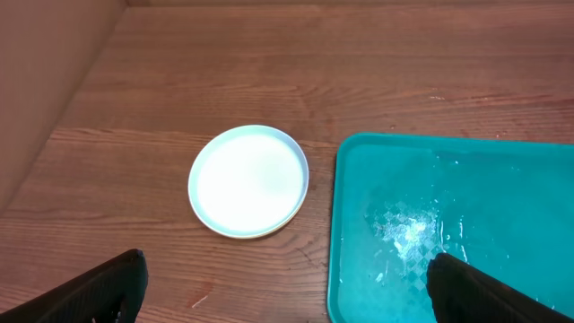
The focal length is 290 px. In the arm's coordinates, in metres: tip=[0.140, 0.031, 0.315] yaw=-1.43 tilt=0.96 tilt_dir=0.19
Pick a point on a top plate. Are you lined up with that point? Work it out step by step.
Top plate: at (249, 179)
Going straight down, the gripper lands at: (304, 307)
Error right in the picture: about -0.083 m
Error up in the picture: about 0.182 m
Picture right, in the arm's axes = (cos(yaw), sin(yaw)) = (cos(-1.43), sin(-1.43)) = (0.140, -0.990)
Picture up, in the arm's axes = (-sin(yaw), cos(yaw)) = (0.990, 0.140)
Move = error right * picture right + error up * picture up = -0.083 * (0.140, -0.990) + 0.182 * (0.990, 0.140) = (0.169, 0.108) m
Target = tip + move = (0.140, 0.031) + (0.169, 0.108) = (0.309, 0.139) m
Length of the move = sqrt(0.169^2 + 0.108^2) = 0.201 m
Lined up (within 0.02 m)? 0.201 >= 0.02, so no
